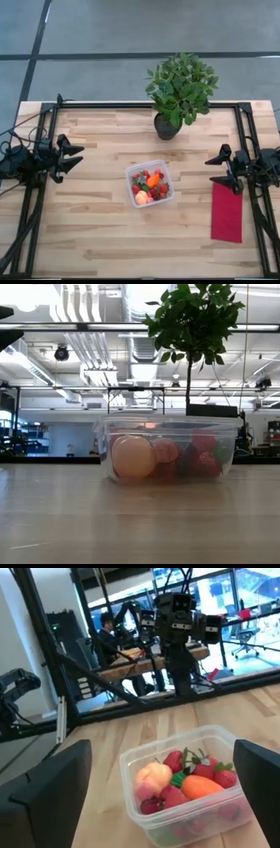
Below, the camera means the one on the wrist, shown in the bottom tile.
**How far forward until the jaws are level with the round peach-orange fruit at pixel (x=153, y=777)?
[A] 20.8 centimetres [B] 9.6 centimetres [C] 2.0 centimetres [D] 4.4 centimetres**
A

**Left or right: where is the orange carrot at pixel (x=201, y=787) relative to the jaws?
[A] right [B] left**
A

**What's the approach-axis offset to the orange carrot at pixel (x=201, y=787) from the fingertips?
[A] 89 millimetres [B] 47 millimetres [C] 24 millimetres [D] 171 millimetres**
D

